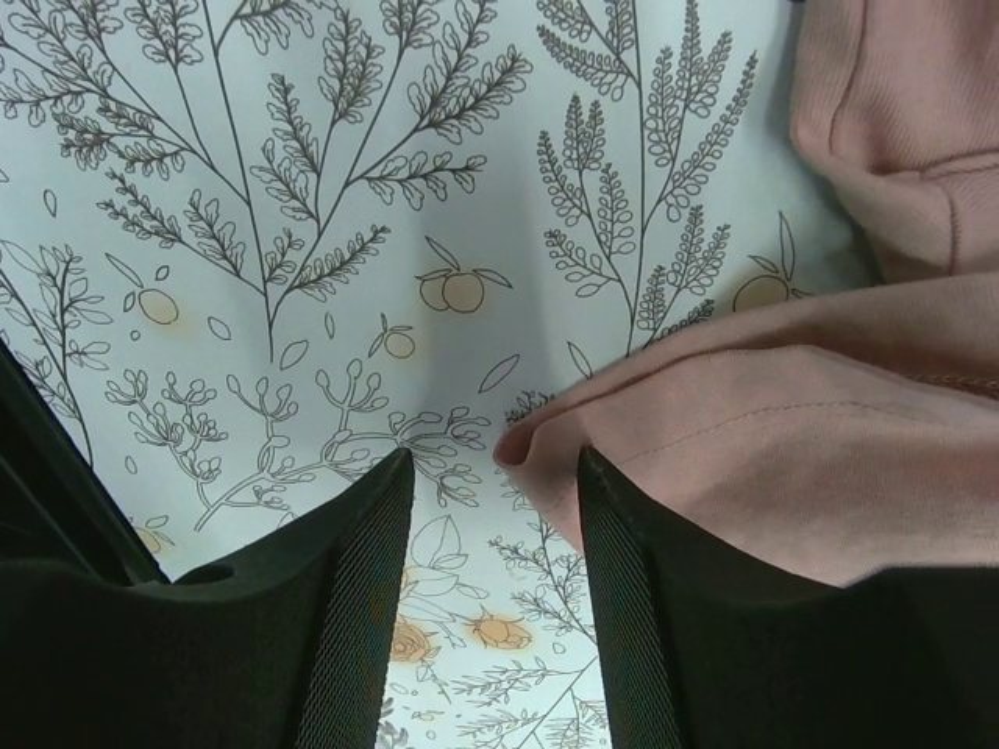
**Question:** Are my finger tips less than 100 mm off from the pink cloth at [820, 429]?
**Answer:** Yes

